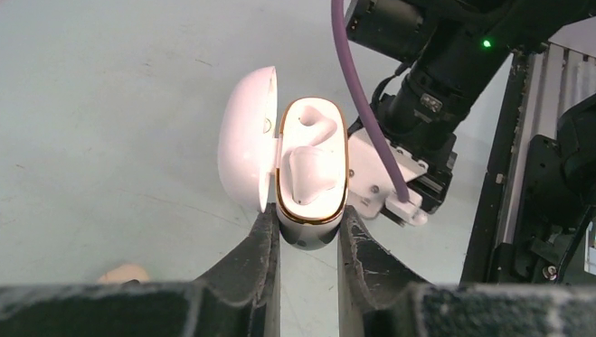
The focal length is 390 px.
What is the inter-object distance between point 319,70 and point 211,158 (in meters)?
0.198

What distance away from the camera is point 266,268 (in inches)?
3.43

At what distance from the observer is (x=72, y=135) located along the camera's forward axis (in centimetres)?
45.4

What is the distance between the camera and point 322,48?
21.92 inches

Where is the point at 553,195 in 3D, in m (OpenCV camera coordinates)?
(0.265, 0.028, 0.385)

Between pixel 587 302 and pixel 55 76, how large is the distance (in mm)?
589

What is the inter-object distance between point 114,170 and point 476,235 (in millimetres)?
399

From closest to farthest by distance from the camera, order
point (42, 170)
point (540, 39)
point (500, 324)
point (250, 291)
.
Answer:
point (500, 324)
point (250, 291)
point (540, 39)
point (42, 170)

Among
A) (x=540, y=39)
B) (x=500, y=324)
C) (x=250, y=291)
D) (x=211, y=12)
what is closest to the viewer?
(x=500, y=324)

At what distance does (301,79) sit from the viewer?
0.519m

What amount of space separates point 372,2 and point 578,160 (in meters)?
0.233

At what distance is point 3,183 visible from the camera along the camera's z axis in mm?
417

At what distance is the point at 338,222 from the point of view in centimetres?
12.1

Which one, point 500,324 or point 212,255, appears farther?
point 212,255

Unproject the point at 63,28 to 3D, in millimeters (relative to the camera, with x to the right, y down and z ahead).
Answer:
(-324, -195, 555)

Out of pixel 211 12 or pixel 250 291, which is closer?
pixel 250 291

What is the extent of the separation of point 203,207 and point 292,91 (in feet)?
0.632

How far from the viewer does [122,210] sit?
405 mm

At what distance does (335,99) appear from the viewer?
1.644 feet

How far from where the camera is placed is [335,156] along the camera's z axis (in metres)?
0.119

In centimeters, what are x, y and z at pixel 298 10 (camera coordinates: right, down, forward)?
(0.2, -24.6, 60.3)

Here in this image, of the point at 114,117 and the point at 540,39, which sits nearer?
the point at 540,39

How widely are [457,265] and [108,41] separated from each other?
52.6 centimetres
